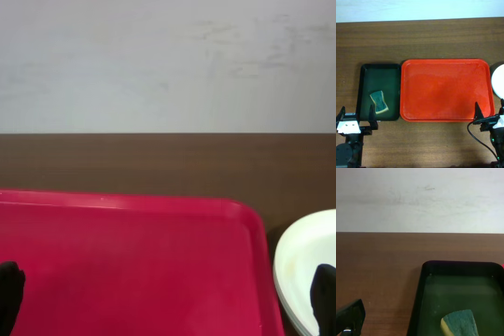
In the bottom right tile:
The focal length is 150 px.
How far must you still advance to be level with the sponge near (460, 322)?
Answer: about 9.5 cm
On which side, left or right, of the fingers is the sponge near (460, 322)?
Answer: right
